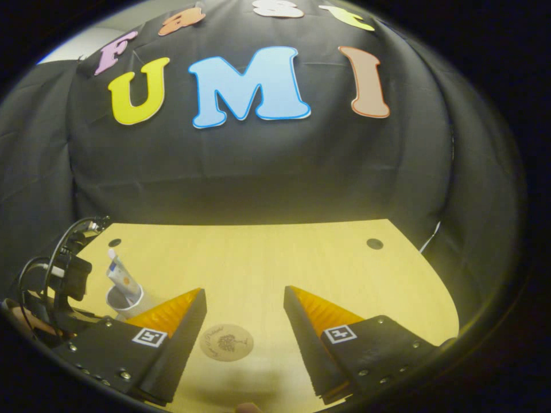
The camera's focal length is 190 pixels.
Weighing pixel (x=162, y=342) against pixel (x=157, y=314) for camera distance, the nearer is pixel (x=162, y=342).
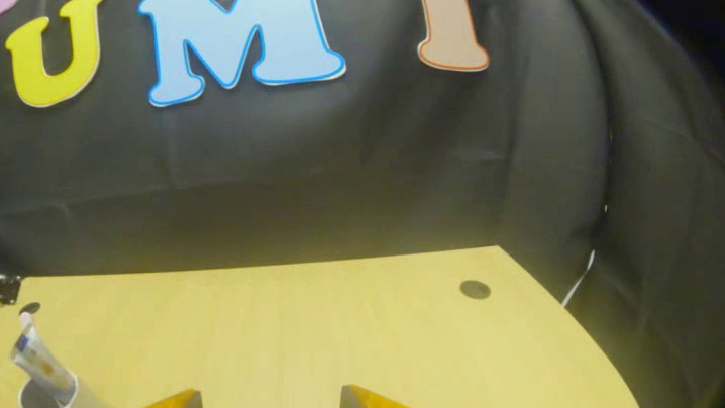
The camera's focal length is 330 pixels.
Weighing pixel (x=467, y=377) against pixel (x=282, y=149) for camera distance, the nearer is pixel (x=467, y=377).
